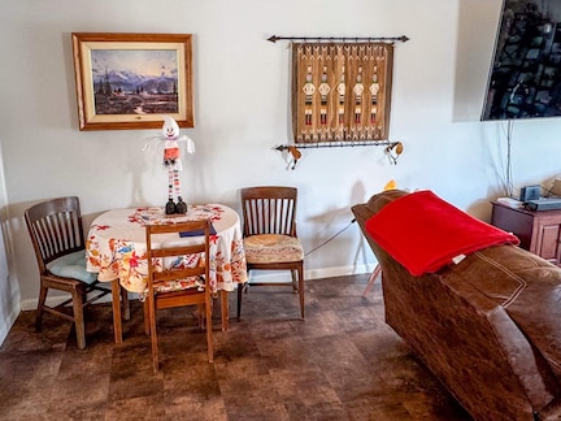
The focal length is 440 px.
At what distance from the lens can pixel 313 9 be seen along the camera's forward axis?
330 centimetres

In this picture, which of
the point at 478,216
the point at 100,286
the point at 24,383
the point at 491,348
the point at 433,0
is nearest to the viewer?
the point at 491,348

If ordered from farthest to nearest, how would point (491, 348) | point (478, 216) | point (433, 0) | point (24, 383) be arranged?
point (478, 216), point (433, 0), point (24, 383), point (491, 348)

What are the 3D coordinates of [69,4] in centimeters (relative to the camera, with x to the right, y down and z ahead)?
(-146, -143, 280)

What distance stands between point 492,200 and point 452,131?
31.9 inches

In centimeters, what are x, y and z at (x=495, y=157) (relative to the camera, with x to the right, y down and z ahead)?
(195, -50, 419)

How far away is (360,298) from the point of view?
3.62 m

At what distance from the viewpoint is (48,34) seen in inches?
111

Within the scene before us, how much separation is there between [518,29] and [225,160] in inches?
95.0

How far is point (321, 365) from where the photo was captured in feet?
9.08

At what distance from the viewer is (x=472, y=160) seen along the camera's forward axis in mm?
4114

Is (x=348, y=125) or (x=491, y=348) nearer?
(x=491, y=348)

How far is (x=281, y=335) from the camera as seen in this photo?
120 inches

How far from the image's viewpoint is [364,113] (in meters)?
3.59

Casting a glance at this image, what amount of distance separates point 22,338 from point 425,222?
2663 mm

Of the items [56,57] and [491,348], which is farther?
[56,57]

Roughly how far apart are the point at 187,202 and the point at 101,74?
1148 mm

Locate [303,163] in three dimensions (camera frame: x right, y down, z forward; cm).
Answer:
(18, -40, 361)

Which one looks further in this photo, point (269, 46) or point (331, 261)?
point (331, 261)

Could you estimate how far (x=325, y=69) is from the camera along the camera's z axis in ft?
11.2

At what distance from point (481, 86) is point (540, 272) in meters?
2.79

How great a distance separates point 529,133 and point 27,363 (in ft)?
14.7

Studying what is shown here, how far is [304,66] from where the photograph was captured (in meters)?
3.35
